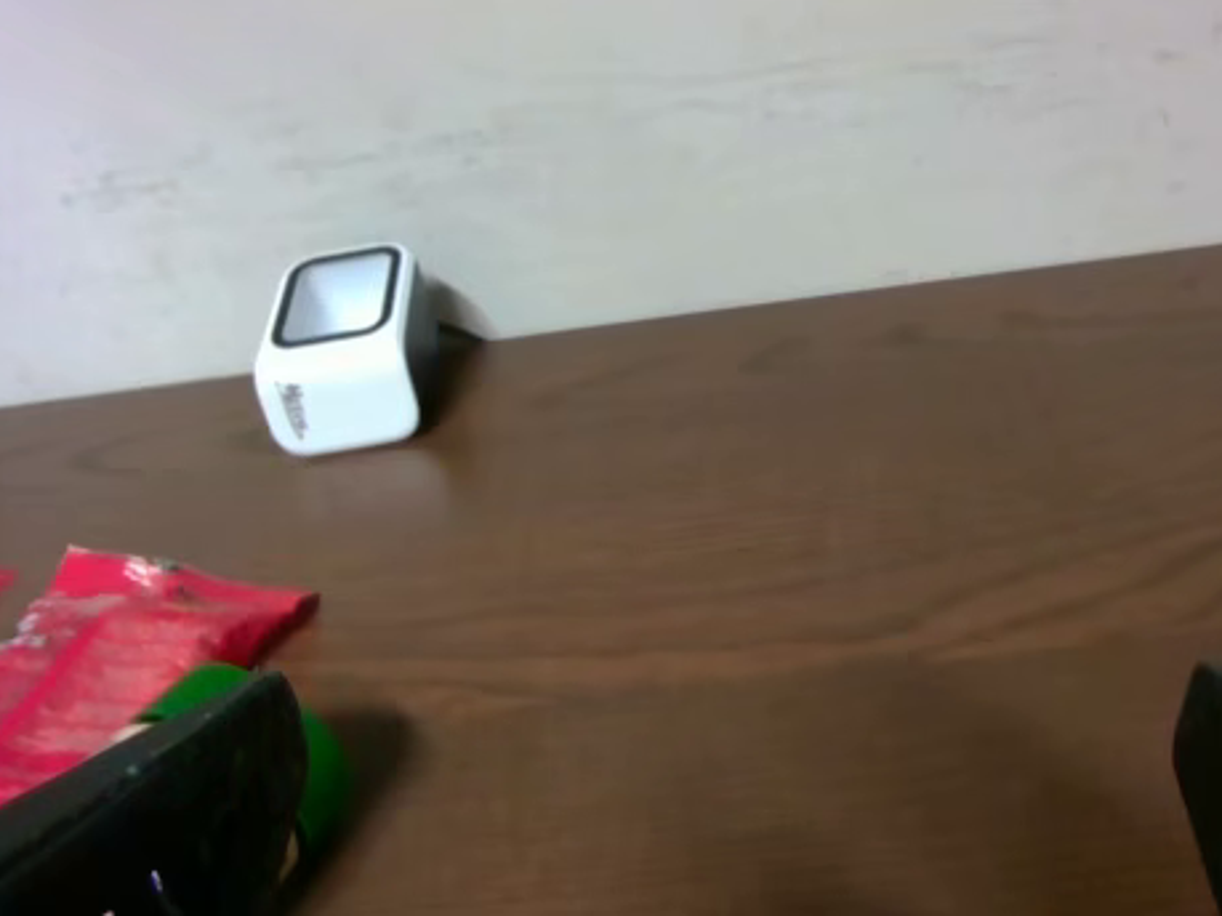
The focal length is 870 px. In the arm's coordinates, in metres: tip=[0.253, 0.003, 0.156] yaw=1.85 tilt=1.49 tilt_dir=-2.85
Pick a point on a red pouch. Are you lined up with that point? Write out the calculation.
Red pouch: at (137, 619)
Spot straight below the gripper: below the picture
Gap right in the picture ≈ -0.260 m
Gap up in the picture ≈ 0.192 m
Picture right, in the arm's axes = (cos(yaw), sin(yaw)) = (cos(1.85), sin(1.85)) = (-0.276, 0.961)
Picture up, in the arm's axes = (-sin(yaw), cos(yaw)) = (-0.961, -0.276)
Move = gap right × picture right + gap up × picture up = -0.260 × (-0.276, 0.961) + 0.192 × (-0.961, -0.276) = (-0.113, -0.303) m
New position = tip + move = (0.253, 0.003) + (-0.113, -0.303) = (0.140, -0.300) m
Distance to move = √((-0.113)² + (-0.303)²) = 0.323 m
Lined up (within 0.02 m)? 0.323 ≥ 0.02, so no
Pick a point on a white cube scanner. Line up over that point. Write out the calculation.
White cube scanner: at (344, 368)
Spot straight below the gripper: below the picture
Gap right in the picture ≈ -0.237 m
Gap up in the picture ≈ 0.370 m
Picture right, in the arm's axes = (cos(yaw), sin(yaw)) = (cos(1.85), sin(1.85)) = (-0.276, 0.961)
Picture up, in the arm's axes = (-sin(yaw), cos(yaw)) = (-0.961, -0.276)
Move = gap right × picture right + gap up × picture up = -0.237 × (-0.276, 0.961) + 0.370 × (-0.961, -0.276) = (-0.290, -0.330) m
New position = tip + move = (0.253, 0.003) + (-0.290, -0.330) = (-0.037, -0.327) m
Distance to move = √((-0.290)² + (-0.330)²) = 0.439 m
Lined up before the move (within 0.02 m)? 0.439 ≥ 0.02, so no
